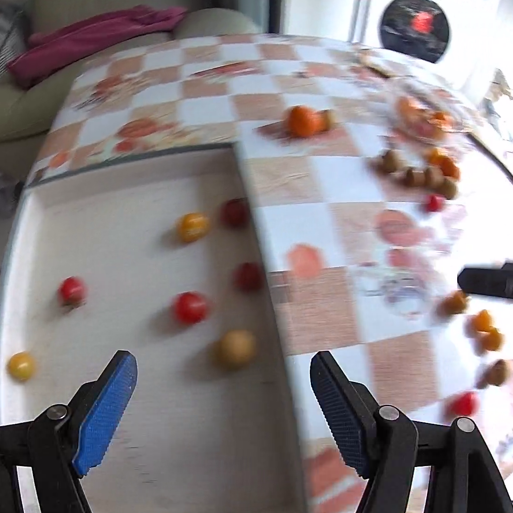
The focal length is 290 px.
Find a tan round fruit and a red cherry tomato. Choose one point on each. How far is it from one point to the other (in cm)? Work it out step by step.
Tan round fruit: pixel (237, 346), depth ≈ 16.9 cm
Red cherry tomato: pixel (190, 306), depth ≈ 18.5 cm
Difference across the image ≈ 3.7 cm
Depth difference = 18.5 − 16.9 = 1.6 cm
Distance = √(difference across the image² + depth difference²) = √(3.7² + 1.6²) = 4.0 cm
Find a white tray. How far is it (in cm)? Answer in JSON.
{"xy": [203, 461], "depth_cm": 15.9}
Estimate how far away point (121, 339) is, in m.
0.19
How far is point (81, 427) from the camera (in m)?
0.07
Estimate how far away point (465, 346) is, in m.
0.18
